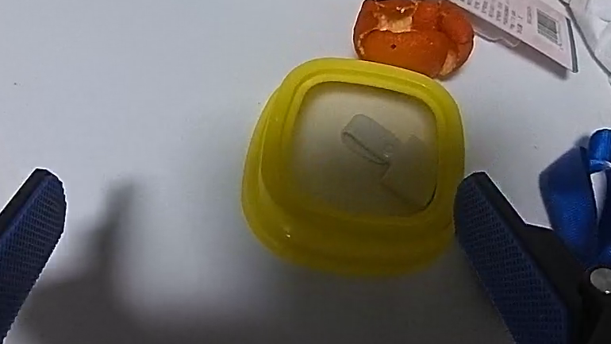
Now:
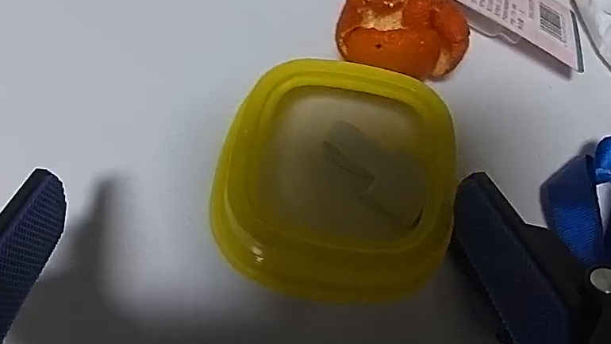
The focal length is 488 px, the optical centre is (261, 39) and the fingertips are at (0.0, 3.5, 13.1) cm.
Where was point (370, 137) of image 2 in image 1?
[386, 128]
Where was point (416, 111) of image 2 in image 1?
[427, 105]
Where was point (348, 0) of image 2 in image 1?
[364, 6]
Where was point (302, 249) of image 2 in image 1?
[327, 225]
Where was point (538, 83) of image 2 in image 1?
[536, 81]
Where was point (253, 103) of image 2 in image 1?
[282, 96]
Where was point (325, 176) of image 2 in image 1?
[346, 162]
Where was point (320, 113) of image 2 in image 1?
[342, 106]
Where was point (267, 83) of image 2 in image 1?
[293, 79]
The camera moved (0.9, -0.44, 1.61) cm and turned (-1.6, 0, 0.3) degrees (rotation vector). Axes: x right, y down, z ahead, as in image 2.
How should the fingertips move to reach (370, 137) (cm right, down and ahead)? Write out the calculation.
Match in image 1: (386, 128)
Lens distortion: small
Corrected for the turn = (386, 128) rotated by (1.6, 0, -0.3) degrees = (386, 113)
Disparity in y = 113 - 137 = -24 px
Pixels from centre = 113 - 39 = 74 px
Depth = (focal length × move down - pixels from centre × move ahead) / disparity = (488 × (-0.44) - 74 × 1.61) / (-24) = (-214.72 - 119.14) / (-24) = -333.86 / (-24) = 13.9 cm
Right of the camera = (x - centre x) × depth / focal length = (370 - 261) × 13.9 / 488 = 3.1 cm
Down from the camera = (y - centre y) × depth / focal length = (137 - 39) × 13.9 / 488 = 2.8 cm
From the fingertips = (right, down, depth) - fingertips = (3.1, 2.8, 13.9) - (0.0, 3.5, 13.1) = (3.1, -0.7, 0.8) cm
Between the fingers? maybe
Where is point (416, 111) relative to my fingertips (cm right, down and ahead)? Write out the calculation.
Match in image 1: (427, 105)
Lens distortion: small
Corrected for the turn = (427, 105) rotated by (1.6, 0, -0.3) degrees = (427, 90)
Disparity in y = 90 - 111 = -21 px
Pixels from centre = 90 - 39 = 51 px
Depth = (focal length × move down - pixels from centre × move ahead) / disparity = (488 × (-0.44) - 51 × 1.61) / (-21) = (-214.72 - 82.11) / (-21) = -296.83 / (-21) = 14.1 cm
Right of the camera ≈ 4.7 cm
Down from the camera ≈ 2.2 cm
From the fingertips = (right, down, depth) - fingertips = (4.7, 2.2, 14.1) - (0.0, 3.5, 13.1) = (4.7, -1.3, 1.0) cm
Between the fingers? maybe
